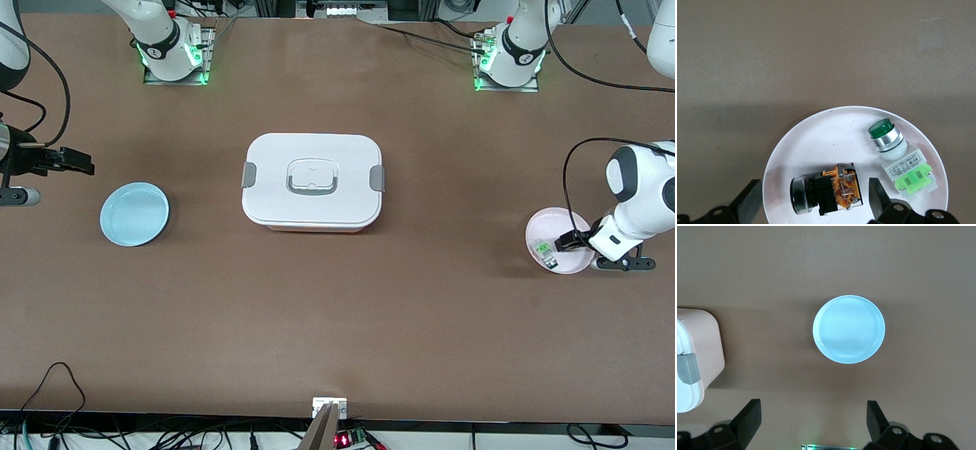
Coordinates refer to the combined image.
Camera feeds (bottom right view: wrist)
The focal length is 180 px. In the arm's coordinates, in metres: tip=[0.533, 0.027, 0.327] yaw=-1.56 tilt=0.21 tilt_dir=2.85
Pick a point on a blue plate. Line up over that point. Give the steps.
Blue plate: at (849, 330)
Spot straight below the gripper: (829, 322)
Gap right in the picture: about 0.052 m
Gap up in the picture: about -0.021 m
Picture right, in the arm's axes = (cos(yaw), sin(yaw)) = (cos(-1.56), sin(-1.56)) = (0.011, -1.000)
Picture up, in the arm's axes = (-sin(yaw), cos(yaw)) = (1.000, 0.011)
Move = gap right * picture right + gap up * picture up = 0.052 * (0.011, -1.000) + (-0.021) * (1.000, 0.011) = (-0.020, -0.052) m
New position = tip + move = (0.533, 0.027) + (-0.020, -0.052) = (0.513, -0.025) m
Length of the move = sqrt((-0.020)^2 + (-0.052)^2) = 0.056 m
Already lined up (within 0.02 m)? 0.056 >= 0.02, so no
